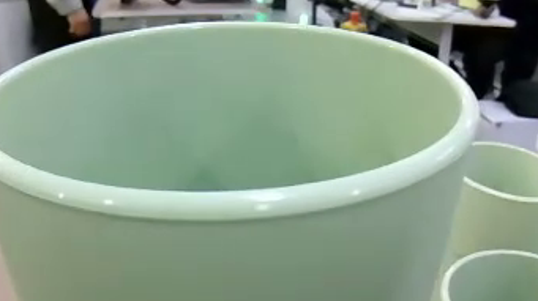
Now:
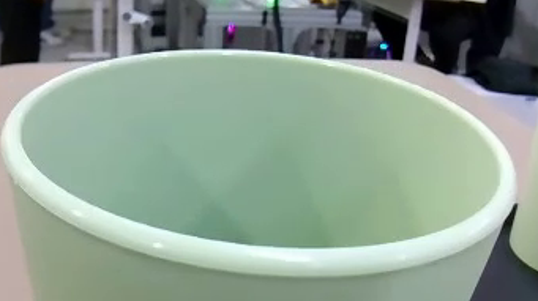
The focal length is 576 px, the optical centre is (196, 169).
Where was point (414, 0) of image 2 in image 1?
[443, 28]
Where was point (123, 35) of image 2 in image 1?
hidden
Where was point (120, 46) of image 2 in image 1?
hidden
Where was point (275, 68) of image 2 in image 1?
moved
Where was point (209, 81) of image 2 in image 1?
moved
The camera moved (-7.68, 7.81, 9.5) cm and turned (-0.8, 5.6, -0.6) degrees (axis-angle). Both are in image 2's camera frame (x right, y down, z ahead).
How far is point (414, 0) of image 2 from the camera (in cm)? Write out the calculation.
Match in image 1: (443, 28)
Lens distortion: too large to triangulate
Depth by eye ≈ 205.9 cm
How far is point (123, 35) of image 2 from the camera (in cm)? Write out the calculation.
Match in image 1: hidden, so can't triangulate
Depth by eye ≈ 186.3 cm
